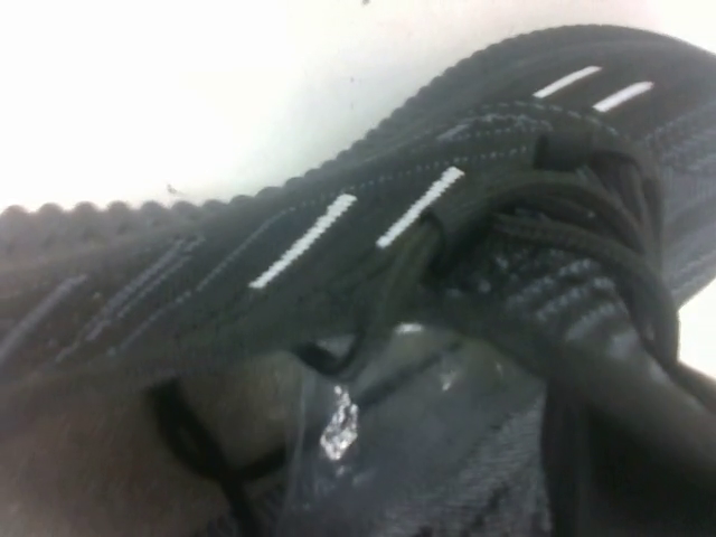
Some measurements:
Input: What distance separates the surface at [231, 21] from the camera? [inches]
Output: about 6.9in
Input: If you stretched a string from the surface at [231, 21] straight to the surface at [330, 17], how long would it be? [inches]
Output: about 1.1in
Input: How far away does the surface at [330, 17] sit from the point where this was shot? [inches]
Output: about 7.4in
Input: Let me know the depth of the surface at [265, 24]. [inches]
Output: about 7.1in
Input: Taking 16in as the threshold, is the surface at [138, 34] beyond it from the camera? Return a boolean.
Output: false
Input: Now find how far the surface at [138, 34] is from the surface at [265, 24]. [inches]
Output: about 1.3in
